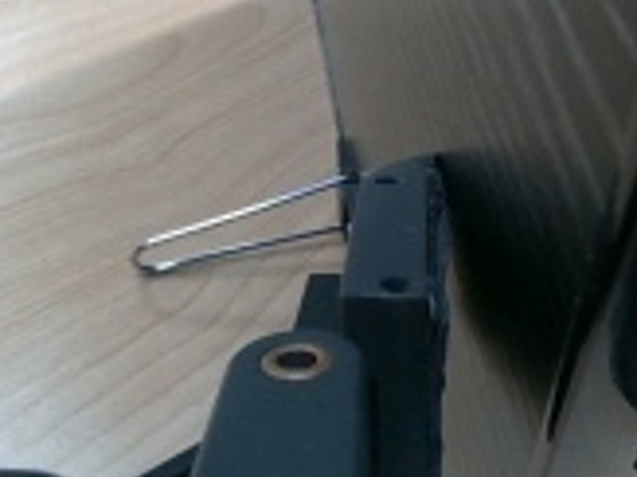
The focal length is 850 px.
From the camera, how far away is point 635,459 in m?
0.082

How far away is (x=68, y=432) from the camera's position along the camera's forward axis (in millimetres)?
237

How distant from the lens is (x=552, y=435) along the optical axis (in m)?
0.081

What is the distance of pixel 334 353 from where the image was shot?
7.8 cm

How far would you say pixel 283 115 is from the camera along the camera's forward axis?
0.327 meters

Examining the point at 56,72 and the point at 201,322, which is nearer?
the point at 201,322

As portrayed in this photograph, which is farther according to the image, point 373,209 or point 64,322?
point 64,322

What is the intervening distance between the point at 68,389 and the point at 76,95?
0.114 m

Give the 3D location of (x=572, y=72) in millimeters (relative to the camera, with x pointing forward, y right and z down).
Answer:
(64, 20, -13)

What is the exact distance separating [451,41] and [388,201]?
2.2cm

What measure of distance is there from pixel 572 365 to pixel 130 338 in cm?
20.0

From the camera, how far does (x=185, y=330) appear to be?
0.262 m

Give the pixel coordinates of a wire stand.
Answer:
[248,228]

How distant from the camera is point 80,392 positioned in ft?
0.800

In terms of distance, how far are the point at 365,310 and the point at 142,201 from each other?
0.213m

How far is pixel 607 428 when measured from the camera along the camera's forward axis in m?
0.077

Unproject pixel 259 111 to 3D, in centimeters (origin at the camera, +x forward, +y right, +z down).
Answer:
(32.6, -2.1, -4.8)

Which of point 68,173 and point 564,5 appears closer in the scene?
point 564,5
